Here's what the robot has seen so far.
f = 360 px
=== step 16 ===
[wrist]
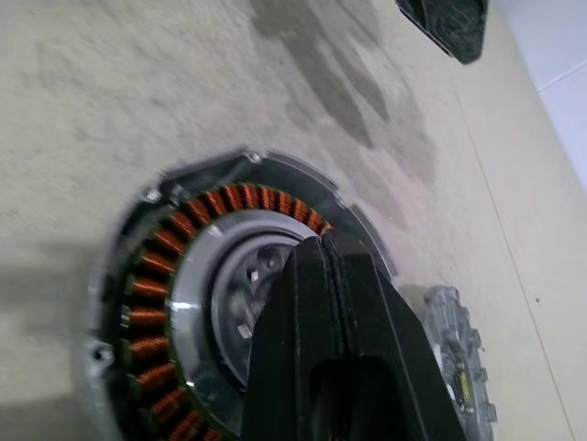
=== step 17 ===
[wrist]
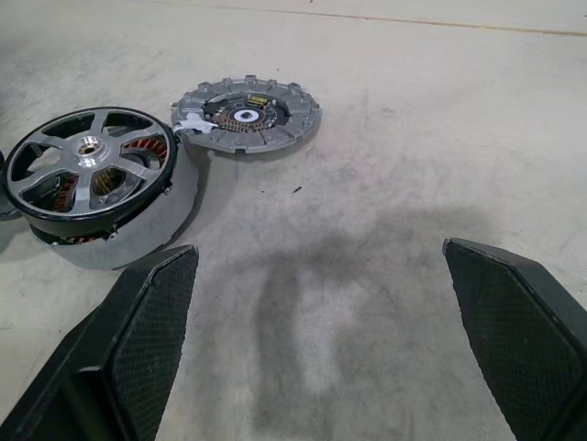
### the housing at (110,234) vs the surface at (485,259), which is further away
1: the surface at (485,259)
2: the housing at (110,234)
2

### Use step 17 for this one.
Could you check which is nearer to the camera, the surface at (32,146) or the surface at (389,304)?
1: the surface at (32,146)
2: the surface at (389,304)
2

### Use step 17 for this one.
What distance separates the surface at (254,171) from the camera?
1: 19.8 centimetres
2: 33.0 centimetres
1

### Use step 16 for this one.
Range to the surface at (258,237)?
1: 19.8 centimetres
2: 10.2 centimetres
2

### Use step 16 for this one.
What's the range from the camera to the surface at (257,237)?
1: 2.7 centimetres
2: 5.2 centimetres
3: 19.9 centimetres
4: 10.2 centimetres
4

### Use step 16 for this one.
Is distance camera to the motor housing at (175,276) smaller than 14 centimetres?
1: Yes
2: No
1

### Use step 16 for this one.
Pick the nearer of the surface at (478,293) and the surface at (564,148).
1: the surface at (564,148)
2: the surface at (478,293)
2

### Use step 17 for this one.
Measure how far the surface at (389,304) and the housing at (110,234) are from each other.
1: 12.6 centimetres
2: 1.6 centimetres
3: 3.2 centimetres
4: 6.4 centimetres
1

